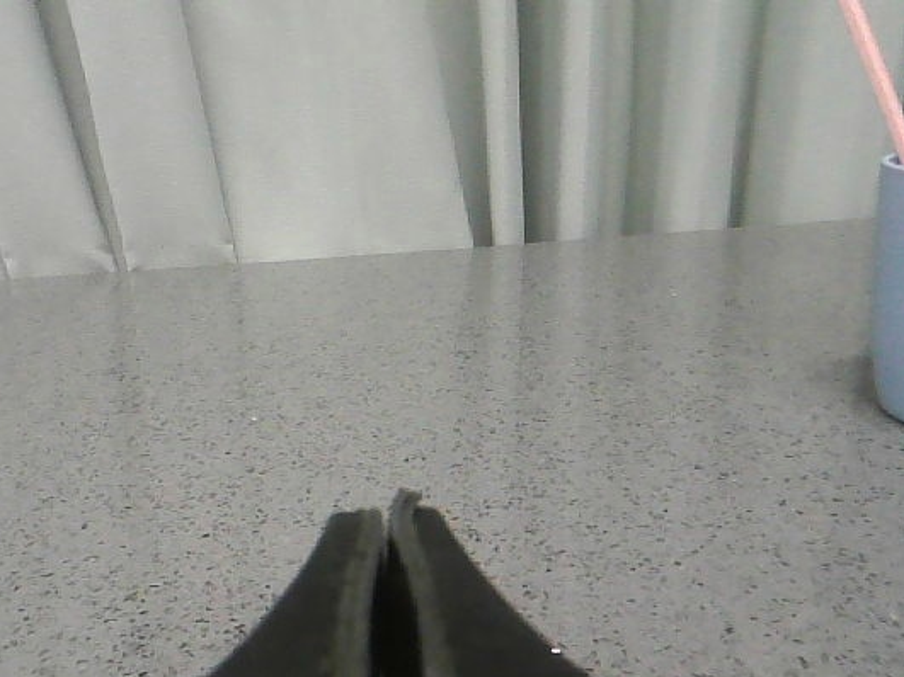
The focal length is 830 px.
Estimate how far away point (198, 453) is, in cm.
36.5
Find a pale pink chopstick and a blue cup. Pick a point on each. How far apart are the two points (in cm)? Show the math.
Pale pink chopstick: at (867, 46), depth ~ 34.5 cm
Blue cup: at (901, 194), depth ~ 32.0 cm
Gap in the image plane ~ 6.6 cm
Depth gap = 34.5 - 32.0 = 2.5 cm
Distance = sqrt(gap in the image plane**2 + depth gap**2) = sqrt(6.6**2 + 2.5**2) = 7.1 cm
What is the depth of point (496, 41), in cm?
64.3
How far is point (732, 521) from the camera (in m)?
0.291
